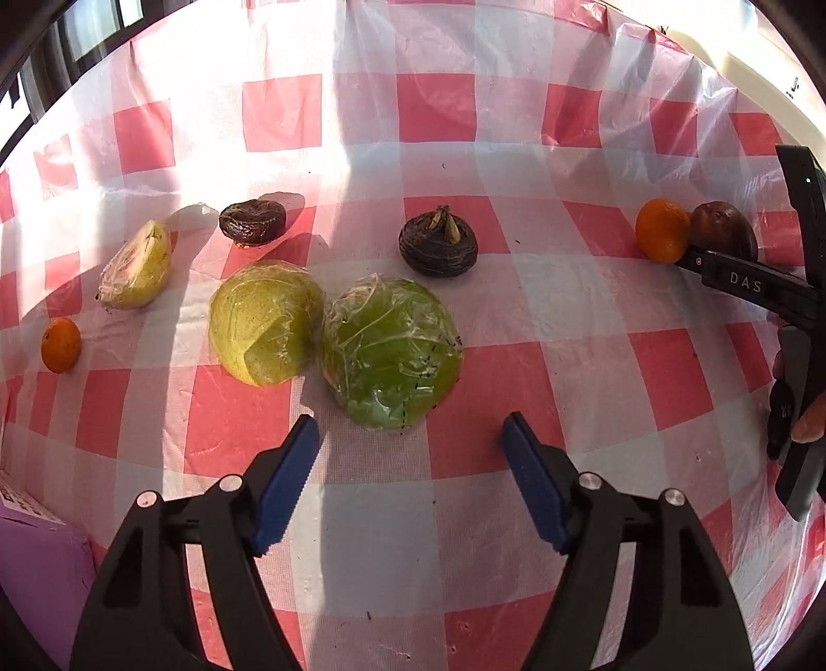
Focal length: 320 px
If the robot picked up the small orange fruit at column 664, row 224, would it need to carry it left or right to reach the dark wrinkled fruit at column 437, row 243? left
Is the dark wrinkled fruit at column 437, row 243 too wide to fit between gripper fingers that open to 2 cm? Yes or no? yes
